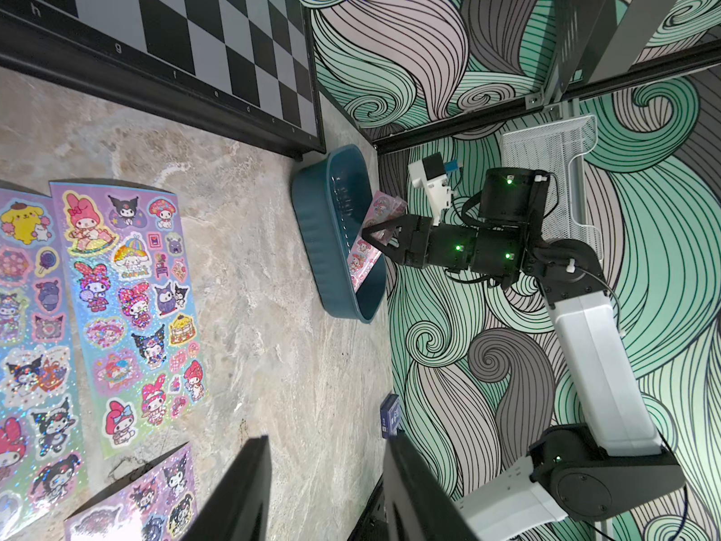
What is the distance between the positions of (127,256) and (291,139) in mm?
219

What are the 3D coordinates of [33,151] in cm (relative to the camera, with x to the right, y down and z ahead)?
(-19.6, -6.7, 16.2)

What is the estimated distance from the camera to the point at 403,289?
84.6 centimetres

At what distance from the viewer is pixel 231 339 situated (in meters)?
0.29

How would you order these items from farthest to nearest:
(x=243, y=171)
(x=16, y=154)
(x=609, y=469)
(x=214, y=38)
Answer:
(x=609, y=469), (x=243, y=171), (x=214, y=38), (x=16, y=154)

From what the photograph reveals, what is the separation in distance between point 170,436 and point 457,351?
0.70 meters

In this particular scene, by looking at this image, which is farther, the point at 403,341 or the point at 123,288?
the point at 403,341

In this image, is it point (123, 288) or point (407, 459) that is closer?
point (407, 459)

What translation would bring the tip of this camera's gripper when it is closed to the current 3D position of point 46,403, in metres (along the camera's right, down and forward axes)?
(-0.173, 0.021, 0.062)

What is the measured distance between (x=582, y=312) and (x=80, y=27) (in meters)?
0.50

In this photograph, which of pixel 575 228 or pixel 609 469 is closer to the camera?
pixel 609 469

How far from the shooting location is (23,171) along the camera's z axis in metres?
0.16

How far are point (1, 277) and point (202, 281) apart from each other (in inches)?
5.22

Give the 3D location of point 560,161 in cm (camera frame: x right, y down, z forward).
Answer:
(40.5, -20.9, 67.7)

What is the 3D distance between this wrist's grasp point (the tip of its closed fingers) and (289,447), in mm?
324

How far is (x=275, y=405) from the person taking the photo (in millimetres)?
348

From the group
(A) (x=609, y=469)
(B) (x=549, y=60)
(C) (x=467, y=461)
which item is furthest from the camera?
(C) (x=467, y=461)

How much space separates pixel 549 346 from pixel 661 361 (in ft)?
0.60

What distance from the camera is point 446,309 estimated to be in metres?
0.81

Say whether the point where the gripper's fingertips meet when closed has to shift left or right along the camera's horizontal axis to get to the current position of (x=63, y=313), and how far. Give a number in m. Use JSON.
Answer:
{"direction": "left", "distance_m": 0.173}

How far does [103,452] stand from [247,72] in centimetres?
31.9

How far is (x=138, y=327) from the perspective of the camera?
0.681 ft

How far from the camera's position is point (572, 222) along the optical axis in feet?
2.22

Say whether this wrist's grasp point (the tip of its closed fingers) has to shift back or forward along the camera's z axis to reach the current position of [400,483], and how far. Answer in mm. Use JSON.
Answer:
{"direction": "back", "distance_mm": 17}

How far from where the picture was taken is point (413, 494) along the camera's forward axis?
7.0 cm

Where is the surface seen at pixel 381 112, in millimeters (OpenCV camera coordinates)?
(43, -341, 716)

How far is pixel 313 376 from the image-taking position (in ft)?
1.42
